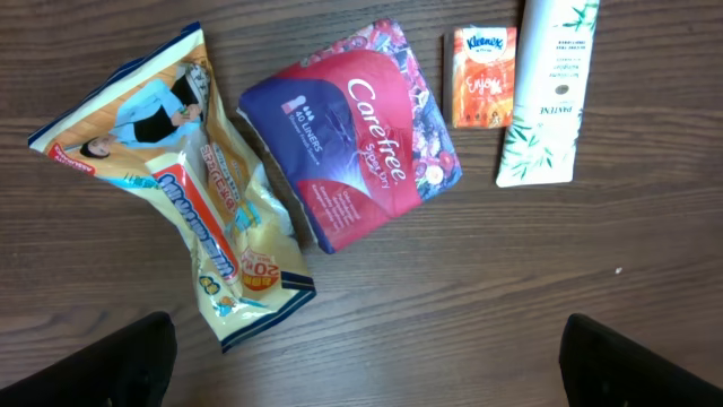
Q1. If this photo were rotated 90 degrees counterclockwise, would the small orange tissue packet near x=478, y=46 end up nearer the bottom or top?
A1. top

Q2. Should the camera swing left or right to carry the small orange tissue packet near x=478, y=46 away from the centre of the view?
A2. left

